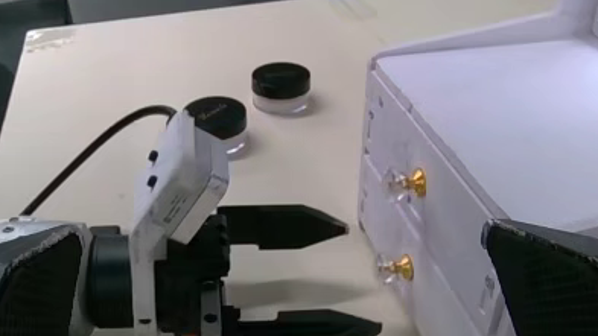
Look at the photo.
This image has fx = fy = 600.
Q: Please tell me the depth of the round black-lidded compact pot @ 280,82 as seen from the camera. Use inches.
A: 21.1 inches.
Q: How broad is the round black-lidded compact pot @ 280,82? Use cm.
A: 5.1 centimetres.
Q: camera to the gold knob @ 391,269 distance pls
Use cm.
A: 32.7 centimetres.
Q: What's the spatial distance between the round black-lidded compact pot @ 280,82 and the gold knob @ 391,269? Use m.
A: 0.255 metres.
